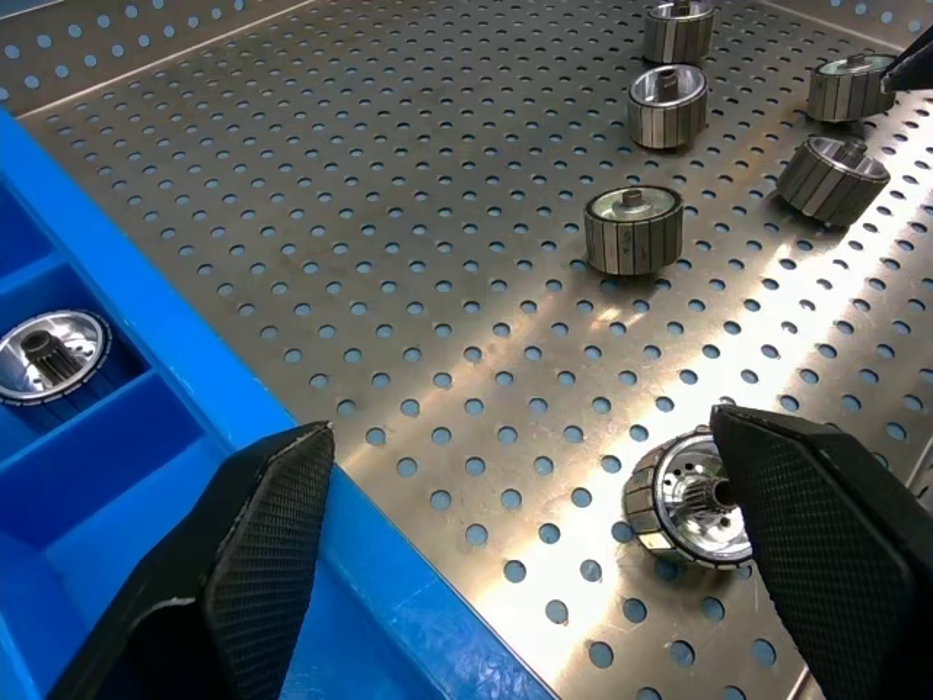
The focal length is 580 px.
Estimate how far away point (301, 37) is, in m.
0.354
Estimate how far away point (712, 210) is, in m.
0.261
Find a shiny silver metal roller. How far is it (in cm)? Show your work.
Position in the image: (633, 222)
Endpoints: (585, 231), (681, 231)
Span in pixels = 681 - 585 = 96 px
Actual span ≈ 3.8 cm
Distance from the camera = focal length · actual span / span in pixels = 580 · 3.8 / 96 = 23.0 cm
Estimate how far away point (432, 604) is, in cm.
9.2
